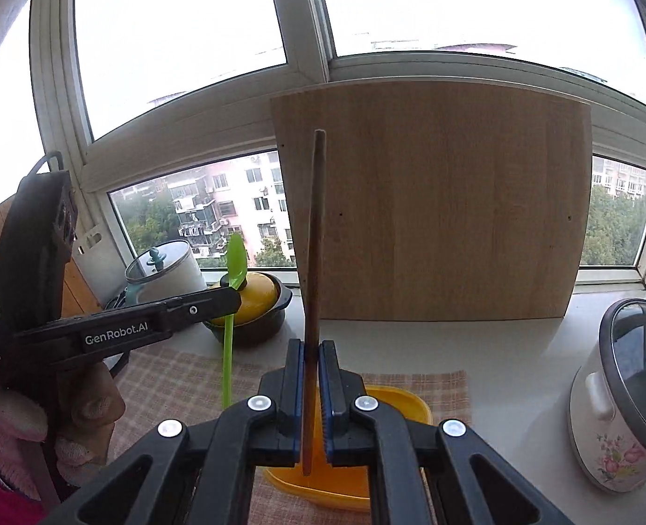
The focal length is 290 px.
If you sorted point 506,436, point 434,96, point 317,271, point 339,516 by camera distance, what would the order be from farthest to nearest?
point 434,96 > point 506,436 > point 339,516 > point 317,271

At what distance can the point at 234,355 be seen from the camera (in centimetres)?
49.7

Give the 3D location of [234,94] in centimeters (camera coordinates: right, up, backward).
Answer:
(-15.2, 30.0, -42.8)

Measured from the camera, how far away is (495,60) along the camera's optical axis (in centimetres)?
34.3

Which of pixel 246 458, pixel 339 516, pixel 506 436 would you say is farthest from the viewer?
pixel 506 436

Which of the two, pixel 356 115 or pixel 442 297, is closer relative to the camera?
pixel 356 115

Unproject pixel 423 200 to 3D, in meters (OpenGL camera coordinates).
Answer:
(0.157, 0.096, -0.421)

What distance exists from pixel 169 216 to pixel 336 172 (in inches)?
19.57

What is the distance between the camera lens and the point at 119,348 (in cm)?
10.3

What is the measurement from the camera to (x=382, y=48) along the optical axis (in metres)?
0.401

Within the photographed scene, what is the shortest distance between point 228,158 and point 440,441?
1.973 feet

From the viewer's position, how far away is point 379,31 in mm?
384

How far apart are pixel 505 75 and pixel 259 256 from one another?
67.6 centimetres

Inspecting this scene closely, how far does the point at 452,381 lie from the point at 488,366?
75 millimetres

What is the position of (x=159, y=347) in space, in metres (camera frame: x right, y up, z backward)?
(-0.353, -0.183, -0.529)

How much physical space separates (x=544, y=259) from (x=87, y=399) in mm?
608

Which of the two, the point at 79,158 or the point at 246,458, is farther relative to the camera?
the point at 79,158

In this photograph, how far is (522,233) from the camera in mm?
397

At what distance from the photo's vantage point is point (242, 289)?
0.497 meters

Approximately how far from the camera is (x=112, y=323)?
100mm

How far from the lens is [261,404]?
76 millimetres

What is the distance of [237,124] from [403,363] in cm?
49.8

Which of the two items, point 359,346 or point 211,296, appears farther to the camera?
point 359,346
